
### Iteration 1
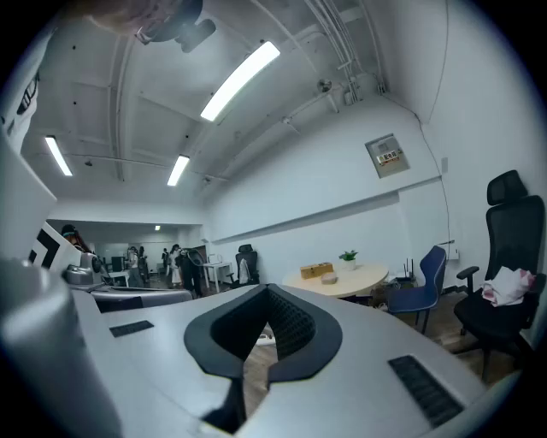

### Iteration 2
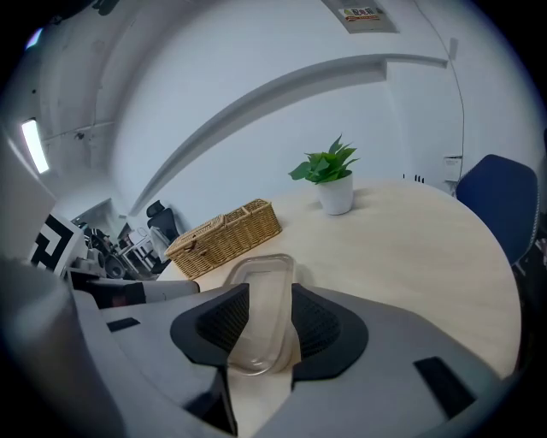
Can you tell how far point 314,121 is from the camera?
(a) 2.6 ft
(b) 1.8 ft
(a) 2.6 ft
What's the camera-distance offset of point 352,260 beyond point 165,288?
0.2 ft
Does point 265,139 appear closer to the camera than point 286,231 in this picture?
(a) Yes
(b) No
(b) No
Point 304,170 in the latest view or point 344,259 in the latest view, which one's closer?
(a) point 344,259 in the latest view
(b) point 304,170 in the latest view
(a) point 344,259 in the latest view
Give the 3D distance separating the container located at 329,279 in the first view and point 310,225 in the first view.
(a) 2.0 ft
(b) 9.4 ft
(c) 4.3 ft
(c) 4.3 ft
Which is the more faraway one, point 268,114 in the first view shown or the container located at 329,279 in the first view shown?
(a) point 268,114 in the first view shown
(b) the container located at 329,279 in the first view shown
(a) point 268,114 in the first view shown
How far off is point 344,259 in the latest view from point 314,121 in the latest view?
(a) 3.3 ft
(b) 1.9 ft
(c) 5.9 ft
(a) 3.3 ft
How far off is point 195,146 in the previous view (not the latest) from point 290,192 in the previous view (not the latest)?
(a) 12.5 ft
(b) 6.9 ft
(b) 6.9 ft
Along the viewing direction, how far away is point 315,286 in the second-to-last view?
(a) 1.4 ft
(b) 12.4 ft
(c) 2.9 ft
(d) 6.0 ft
(c) 2.9 ft
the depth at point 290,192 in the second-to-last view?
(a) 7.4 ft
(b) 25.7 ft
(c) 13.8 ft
(a) 7.4 ft
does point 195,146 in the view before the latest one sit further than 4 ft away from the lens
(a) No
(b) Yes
(b) Yes
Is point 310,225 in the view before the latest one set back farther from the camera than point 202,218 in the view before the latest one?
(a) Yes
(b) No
(b) No
